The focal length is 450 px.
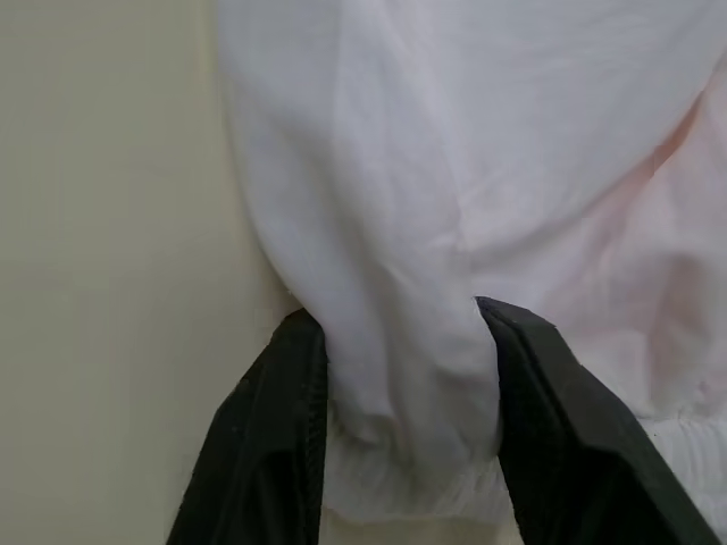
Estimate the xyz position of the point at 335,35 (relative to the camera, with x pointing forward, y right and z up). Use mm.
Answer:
(79, -4, 42)

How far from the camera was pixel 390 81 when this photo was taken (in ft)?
0.270

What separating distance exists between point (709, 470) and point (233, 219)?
11.8 centimetres

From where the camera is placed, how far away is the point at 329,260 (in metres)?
0.074

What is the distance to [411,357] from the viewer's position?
7.3 centimetres

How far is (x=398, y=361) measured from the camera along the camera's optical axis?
75mm

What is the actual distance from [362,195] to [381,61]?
2.7cm

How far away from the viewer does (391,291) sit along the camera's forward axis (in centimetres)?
7.0

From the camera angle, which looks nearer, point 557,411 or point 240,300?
point 557,411

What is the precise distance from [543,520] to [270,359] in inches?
1.96

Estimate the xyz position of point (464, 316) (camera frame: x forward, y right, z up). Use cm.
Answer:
(7.1, 1.7, -0.7)

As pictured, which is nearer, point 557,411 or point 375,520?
point 557,411

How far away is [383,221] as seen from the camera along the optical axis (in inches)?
2.92

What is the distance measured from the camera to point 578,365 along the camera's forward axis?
7.0cm

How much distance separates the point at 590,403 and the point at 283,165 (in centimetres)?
6.3

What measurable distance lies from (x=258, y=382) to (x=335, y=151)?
4.1 centimetres

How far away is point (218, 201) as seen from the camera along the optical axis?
9.1cm

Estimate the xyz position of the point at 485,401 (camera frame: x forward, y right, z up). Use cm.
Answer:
(7.3, 2.1, -2.1)

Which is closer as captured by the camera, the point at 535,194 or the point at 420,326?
the point at 420,326

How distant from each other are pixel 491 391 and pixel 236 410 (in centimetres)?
3.9

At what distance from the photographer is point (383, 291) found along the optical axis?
0.070 m
